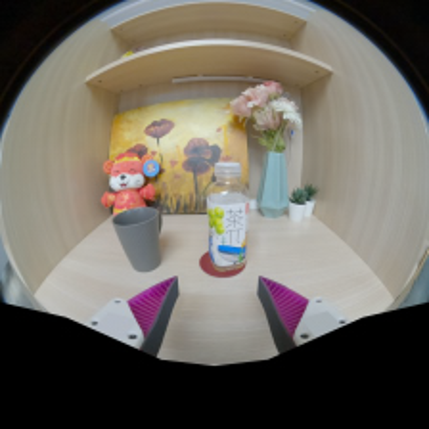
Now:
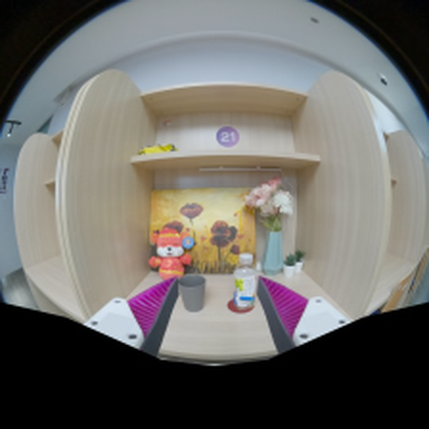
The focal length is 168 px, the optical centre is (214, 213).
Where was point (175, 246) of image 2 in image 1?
[131, 173]
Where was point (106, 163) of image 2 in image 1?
[51, 85]
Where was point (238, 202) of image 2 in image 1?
[223, 114]
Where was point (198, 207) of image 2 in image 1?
[167, 124]
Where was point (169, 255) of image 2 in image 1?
[123, 187]
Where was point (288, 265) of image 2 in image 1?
[295, 202]
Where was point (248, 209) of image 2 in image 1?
[236, 122]
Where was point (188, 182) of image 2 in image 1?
[158, 99]
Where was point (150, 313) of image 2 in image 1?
on the gripper
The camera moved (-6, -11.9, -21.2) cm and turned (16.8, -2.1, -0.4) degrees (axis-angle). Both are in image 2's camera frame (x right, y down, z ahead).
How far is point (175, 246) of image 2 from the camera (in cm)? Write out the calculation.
In image 1: (131, 173)
Lens distortion: too large to triangulate
Depth by eye ≈ 66.7 cm
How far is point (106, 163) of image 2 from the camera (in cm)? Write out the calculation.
In image 1: (51, 85)
Lens distortion: too large to triangulate
Depth by eye ≈ 41.9 cm
